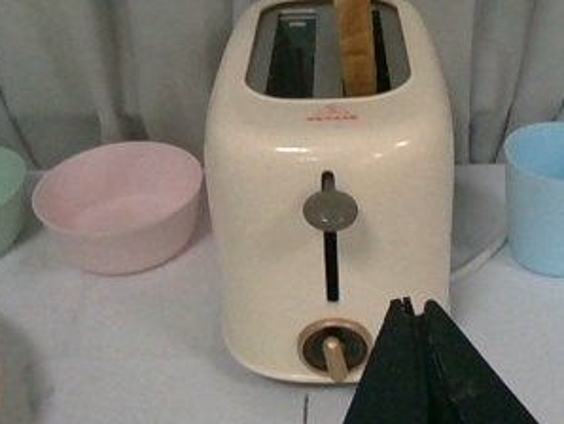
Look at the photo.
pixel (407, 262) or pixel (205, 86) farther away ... Pixel (205, 86).
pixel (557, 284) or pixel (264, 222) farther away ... Pixel (557, 284).
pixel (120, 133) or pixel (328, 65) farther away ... Pixel (120, 133).
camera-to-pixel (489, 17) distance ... 51.9 centimeters.
